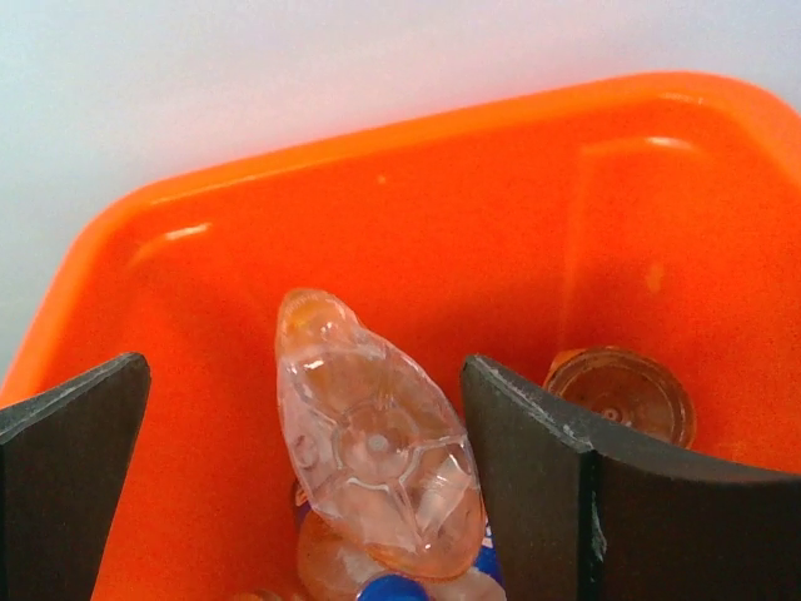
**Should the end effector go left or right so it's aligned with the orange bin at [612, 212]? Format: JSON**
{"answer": "right"}

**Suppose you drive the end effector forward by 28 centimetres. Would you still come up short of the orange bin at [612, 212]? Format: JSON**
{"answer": false}

